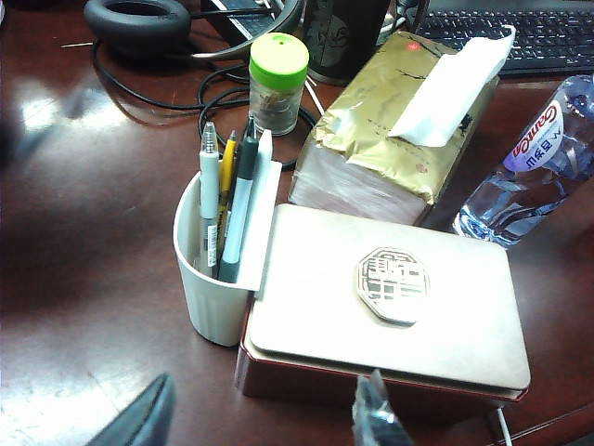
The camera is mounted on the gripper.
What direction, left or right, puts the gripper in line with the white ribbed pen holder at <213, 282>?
Left
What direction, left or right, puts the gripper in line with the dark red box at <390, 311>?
Right
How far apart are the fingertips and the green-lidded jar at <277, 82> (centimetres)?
30.4 cm
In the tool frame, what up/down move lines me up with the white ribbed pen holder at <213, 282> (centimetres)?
Down 5.7 cm
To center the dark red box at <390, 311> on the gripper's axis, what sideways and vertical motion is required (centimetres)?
Right 5.4 cm and down 7.8 cm
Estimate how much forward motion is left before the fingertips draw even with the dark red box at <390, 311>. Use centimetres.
10.7 cm
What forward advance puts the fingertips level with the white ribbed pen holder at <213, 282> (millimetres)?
104 mm
